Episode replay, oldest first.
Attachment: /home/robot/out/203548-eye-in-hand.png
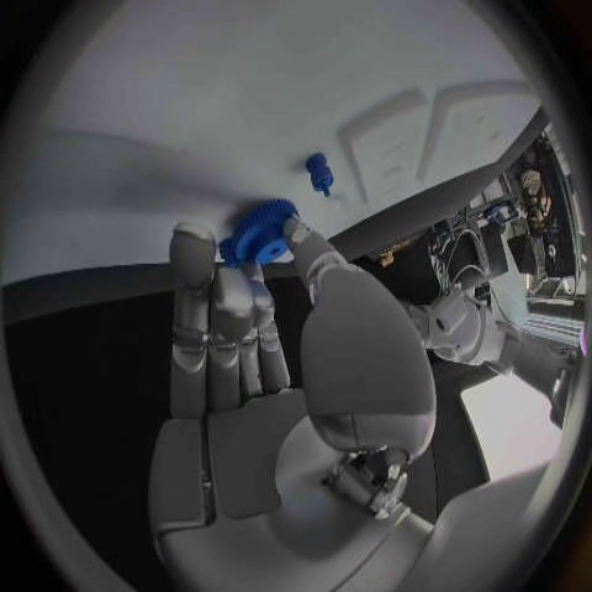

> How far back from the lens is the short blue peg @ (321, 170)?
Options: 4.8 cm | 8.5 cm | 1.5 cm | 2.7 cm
8.5 cm
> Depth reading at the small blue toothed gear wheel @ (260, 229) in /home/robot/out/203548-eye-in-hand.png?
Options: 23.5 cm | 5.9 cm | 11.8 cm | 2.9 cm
11.8 cm
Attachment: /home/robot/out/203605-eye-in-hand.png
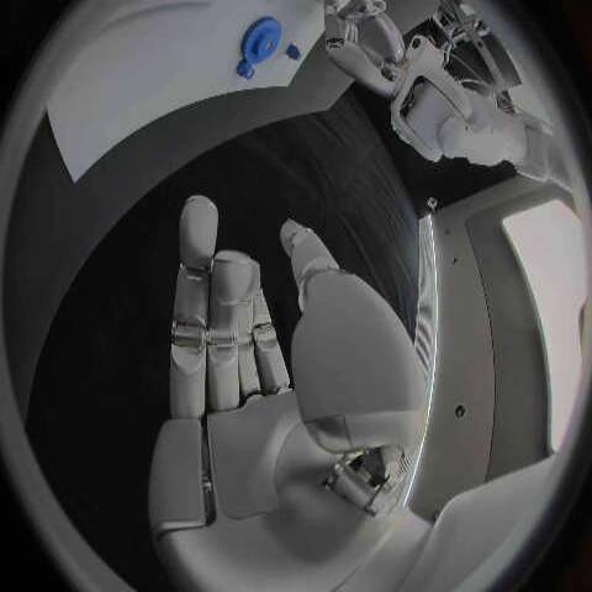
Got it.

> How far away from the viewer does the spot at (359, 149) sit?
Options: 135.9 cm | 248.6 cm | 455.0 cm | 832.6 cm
135.9 cm
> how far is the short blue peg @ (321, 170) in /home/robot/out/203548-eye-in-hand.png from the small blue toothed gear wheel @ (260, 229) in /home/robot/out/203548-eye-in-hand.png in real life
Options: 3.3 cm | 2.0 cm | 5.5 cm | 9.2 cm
5.5 cm
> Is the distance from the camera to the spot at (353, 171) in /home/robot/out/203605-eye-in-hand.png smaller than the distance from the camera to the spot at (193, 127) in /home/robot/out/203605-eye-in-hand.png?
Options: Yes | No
No
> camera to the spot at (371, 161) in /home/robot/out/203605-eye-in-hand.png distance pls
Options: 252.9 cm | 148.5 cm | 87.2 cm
148.5 cm
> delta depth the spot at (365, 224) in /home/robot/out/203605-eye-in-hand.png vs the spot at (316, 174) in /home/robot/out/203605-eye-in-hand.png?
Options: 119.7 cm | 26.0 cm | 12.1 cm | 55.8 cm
26.0 cm
